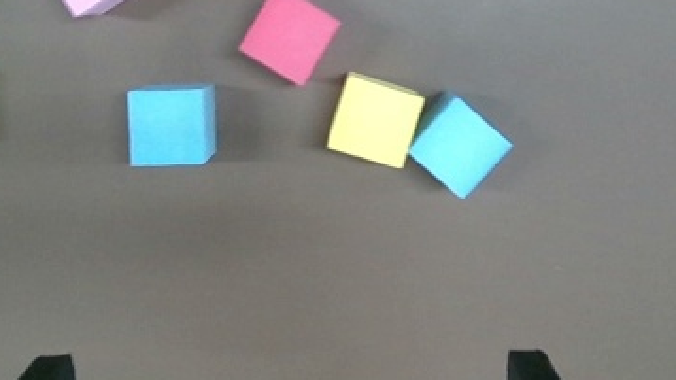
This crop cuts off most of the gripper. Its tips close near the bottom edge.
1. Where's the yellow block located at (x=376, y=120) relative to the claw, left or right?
right
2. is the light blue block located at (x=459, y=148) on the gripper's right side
yes
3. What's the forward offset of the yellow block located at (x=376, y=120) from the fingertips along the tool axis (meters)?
0.424 meters
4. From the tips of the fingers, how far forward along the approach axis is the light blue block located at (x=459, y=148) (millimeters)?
417 millimeters
